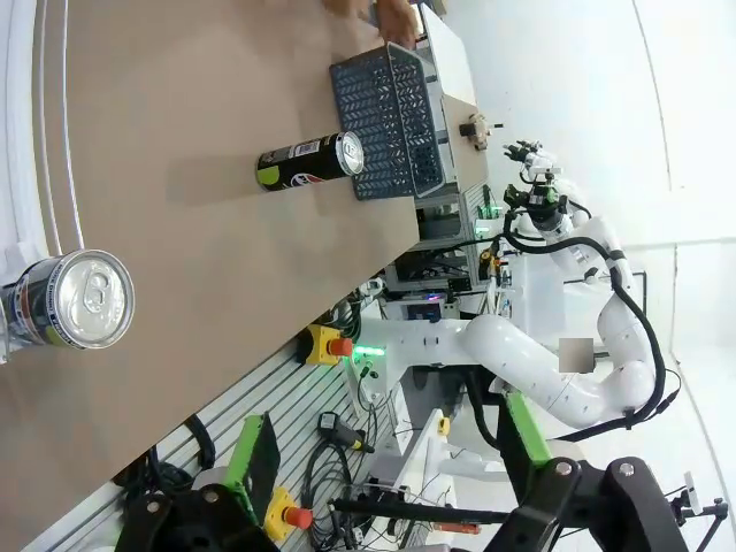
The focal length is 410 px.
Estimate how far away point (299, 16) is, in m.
0.624
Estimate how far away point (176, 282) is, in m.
0.412
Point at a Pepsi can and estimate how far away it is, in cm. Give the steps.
Pixel: (309, 161)
Edges: (305, 141), (313, 183)
Span in pixels = sqrt((313 - 305)**2 + (183 - 141)**2) = 43 px
Real span ~ 5.6 cm
Depth = focal length * real span / span in pixels = 410 * 5.6 / 43 = 53.4 cm
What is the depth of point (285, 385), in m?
0.790
